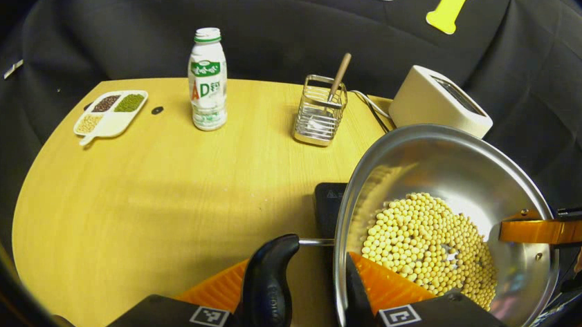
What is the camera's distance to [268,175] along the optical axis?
33.9 centimetres

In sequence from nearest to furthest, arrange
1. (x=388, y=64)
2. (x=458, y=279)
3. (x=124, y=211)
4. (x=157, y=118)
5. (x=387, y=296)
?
1. (x=387, y=296)
2. (x=458, y=279)
3. (x=124, y=211)
4. (x=157, y=118)
5. (x=388, y=64)

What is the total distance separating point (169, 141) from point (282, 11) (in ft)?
1.442

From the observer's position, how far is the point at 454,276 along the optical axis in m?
0.154

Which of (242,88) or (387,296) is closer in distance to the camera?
(387,296)

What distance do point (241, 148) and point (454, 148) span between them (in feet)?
1.033

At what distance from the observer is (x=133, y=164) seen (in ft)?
0.976

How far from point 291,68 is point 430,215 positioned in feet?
1.771

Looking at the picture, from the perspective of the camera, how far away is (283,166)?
35.4 cm

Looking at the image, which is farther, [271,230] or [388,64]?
[388,64]

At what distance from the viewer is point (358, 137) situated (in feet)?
1.414

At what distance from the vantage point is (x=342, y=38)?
51.2 cm

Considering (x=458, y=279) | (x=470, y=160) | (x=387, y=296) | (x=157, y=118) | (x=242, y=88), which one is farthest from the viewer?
(x=242, y=88)

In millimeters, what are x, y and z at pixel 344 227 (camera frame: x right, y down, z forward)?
(30, 40, 116)

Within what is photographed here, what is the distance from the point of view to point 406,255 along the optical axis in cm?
17.1

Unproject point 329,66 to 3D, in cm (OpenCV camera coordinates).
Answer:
(10.8, -32.0, 58.1)

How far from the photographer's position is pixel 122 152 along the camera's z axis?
1.011 ft

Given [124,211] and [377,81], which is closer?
[124,211]

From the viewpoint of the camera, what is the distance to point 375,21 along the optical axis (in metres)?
0.475

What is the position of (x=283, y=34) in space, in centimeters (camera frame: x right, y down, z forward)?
(-2.5, -37.7, 48.4)

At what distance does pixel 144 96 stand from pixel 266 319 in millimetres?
511

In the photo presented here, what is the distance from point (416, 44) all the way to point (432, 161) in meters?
0.613

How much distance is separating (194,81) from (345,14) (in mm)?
455
